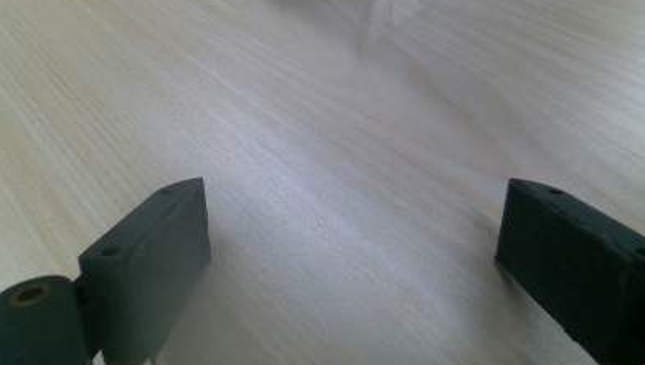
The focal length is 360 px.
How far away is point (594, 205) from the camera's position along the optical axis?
136mm

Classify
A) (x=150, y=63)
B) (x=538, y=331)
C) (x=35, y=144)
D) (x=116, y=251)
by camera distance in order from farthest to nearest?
(x=150, y=63) > (x=35, y=144) > (x=538, y=331) > (x=116, y=251)

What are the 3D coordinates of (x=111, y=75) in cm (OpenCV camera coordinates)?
(-10.5, -5.3, 17.6)

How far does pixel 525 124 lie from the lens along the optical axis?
15.4cm

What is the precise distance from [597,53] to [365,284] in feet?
0.530

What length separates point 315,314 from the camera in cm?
12.1

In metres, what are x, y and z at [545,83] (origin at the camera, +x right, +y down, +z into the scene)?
(0.103, -0.046, 0.165)

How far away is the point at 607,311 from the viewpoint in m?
0.068

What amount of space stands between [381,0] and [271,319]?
172 mm

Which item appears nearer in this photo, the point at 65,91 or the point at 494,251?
the point at 494,251

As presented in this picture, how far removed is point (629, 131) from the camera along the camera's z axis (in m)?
0.151

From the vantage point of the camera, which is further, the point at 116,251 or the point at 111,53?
the point at 111,53

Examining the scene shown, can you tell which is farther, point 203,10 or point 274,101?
point 203,10

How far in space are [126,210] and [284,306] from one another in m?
0.074

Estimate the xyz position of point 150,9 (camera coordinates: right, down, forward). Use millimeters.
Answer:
(-97, -98, 199)

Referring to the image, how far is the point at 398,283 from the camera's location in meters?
0.125

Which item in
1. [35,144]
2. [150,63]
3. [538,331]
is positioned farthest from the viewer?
[150,63]

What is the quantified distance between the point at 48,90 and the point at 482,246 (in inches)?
8.19

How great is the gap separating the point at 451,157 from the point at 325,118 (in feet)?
0.183

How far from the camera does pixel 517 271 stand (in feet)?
0.307

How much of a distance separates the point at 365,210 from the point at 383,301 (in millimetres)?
34

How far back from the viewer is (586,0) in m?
0.191

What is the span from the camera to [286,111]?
0.529ft
